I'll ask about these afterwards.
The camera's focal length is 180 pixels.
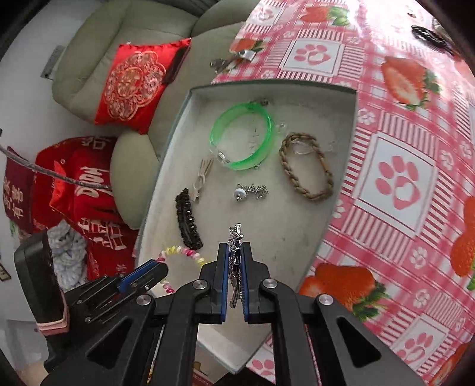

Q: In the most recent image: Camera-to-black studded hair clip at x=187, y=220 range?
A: 21.4 centimetres
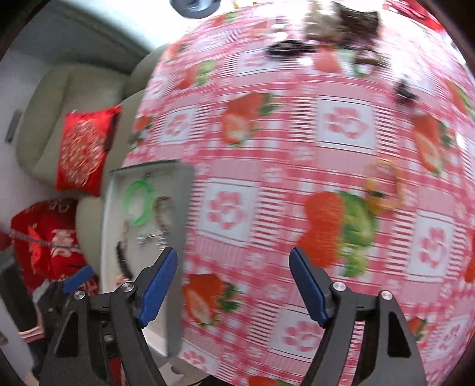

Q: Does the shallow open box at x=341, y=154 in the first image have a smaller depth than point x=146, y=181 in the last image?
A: yep
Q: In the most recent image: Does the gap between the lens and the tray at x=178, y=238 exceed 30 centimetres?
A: nope
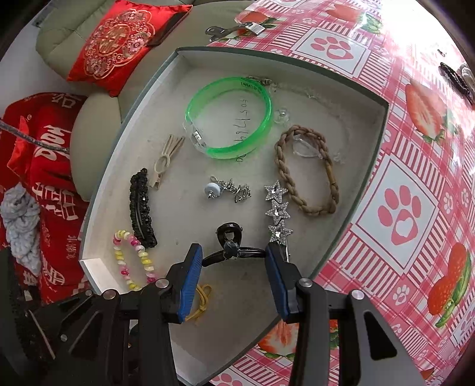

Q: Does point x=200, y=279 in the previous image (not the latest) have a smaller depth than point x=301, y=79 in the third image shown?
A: nope
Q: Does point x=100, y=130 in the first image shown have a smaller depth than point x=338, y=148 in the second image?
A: nope
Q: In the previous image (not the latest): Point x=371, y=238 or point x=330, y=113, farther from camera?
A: point x=330, y=113
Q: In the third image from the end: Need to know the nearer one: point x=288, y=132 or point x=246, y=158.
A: point x=288, y=132
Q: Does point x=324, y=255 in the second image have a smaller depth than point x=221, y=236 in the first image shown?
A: yep
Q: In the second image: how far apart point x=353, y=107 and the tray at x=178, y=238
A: 26.5 centimetres
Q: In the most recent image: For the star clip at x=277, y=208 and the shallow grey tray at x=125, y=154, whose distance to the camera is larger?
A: the shallow grey tray
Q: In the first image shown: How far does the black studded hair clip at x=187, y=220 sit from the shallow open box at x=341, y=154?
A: 17.9 centimetres
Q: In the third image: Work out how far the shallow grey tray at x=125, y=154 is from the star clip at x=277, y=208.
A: 16.7 centimetres
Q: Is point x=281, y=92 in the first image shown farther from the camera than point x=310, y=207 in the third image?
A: yep
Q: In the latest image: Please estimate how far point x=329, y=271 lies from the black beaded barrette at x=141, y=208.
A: 16.9 centimetres
